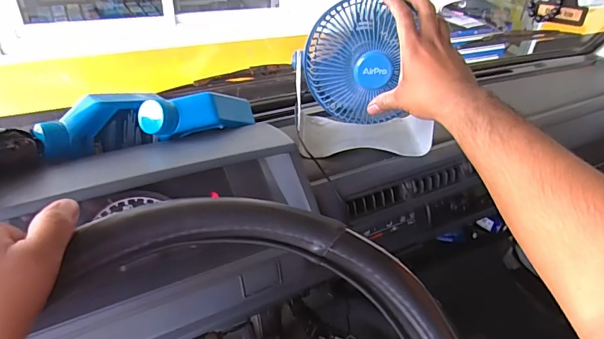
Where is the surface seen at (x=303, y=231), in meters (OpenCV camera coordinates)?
(0.002, 0.048, 0.321)

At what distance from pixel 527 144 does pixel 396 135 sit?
0.285 metres

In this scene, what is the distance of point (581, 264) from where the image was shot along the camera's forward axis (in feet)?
0.868

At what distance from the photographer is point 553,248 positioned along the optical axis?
0.285m

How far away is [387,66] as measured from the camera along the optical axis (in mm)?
512

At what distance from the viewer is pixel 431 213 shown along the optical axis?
65.3 cm

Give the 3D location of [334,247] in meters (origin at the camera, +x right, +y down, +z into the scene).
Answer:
(0.026, 0.061, 0.322)

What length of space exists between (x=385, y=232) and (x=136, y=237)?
0.421 meters

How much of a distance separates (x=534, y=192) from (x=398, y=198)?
9.99 inches

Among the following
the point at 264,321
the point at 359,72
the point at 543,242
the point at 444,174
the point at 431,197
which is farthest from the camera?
the point at 264,321

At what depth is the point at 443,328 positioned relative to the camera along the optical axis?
32.2 centimetres

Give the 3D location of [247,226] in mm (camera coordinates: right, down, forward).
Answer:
(-41, 43, 315)

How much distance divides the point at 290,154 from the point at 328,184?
6.5 cm

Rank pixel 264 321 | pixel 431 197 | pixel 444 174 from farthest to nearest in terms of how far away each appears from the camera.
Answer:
pixel 264 321 > pixel 431 197 > pixel 444 174

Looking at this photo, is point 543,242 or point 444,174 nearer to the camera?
point 543,242

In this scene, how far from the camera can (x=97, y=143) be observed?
49.8cm

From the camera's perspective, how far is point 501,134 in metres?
0.357

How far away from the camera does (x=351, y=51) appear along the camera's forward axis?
56.2cm

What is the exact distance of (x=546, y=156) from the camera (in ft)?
1.040

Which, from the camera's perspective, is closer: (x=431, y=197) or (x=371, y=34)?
(x=371, y=34)

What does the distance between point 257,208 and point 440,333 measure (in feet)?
0.569

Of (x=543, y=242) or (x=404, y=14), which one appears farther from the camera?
(x=404, y=14)

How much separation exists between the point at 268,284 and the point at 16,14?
2443mm
